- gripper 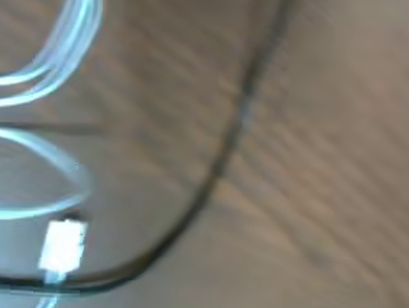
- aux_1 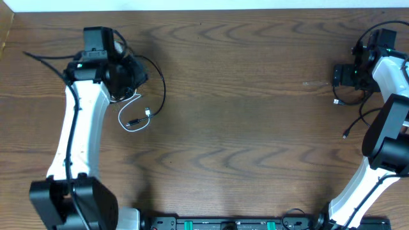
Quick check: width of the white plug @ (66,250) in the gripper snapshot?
19 mm
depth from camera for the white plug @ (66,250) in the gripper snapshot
244 mm
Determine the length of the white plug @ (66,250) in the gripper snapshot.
28 mm
